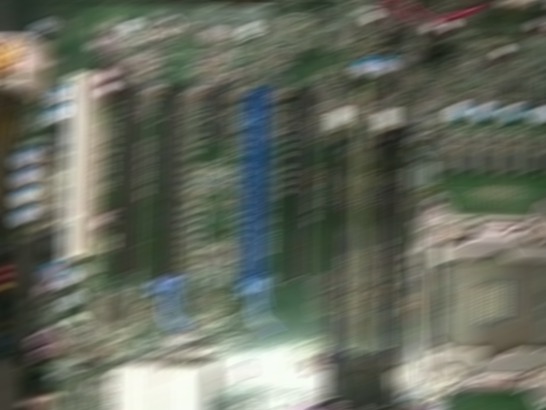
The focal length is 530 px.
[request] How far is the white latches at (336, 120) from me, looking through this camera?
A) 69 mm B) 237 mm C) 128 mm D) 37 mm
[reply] B
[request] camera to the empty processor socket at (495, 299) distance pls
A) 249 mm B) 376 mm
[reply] A
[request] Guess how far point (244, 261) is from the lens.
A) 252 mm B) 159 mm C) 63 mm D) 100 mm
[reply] A
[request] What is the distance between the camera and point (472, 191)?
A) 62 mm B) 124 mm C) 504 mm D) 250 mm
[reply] D
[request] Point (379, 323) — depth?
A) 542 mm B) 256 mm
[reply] B
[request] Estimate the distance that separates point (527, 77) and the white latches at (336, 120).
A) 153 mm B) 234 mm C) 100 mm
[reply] C
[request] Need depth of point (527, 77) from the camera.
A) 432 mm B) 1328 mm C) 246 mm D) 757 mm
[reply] C
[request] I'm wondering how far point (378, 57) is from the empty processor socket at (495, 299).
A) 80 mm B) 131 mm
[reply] B
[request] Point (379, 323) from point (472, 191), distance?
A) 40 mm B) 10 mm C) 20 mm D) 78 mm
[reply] D
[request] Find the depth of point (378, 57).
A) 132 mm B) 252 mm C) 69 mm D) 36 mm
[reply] B
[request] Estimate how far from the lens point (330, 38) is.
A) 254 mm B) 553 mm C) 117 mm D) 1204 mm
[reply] A
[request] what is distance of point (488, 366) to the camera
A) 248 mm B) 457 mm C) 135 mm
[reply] A
